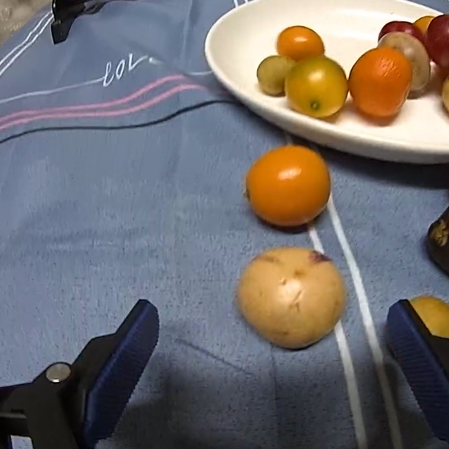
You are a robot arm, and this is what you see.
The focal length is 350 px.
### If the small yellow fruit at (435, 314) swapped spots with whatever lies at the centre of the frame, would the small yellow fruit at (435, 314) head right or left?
left

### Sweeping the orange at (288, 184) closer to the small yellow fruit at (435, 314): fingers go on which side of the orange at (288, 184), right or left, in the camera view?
left

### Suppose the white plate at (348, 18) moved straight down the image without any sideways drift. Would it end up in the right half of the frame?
yes

